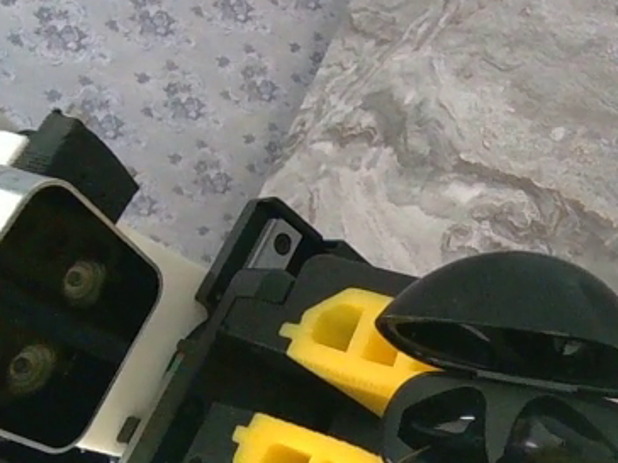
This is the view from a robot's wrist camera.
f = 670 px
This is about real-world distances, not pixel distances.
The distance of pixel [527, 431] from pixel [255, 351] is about 6.8 cm.
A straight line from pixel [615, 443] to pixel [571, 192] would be 33.3 cm long.
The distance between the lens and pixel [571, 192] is 40.1 cm.
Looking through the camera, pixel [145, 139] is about 71.1 cm away.
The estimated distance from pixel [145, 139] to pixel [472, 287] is 64.6 cm.
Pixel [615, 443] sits 9.4 cm from the camera.
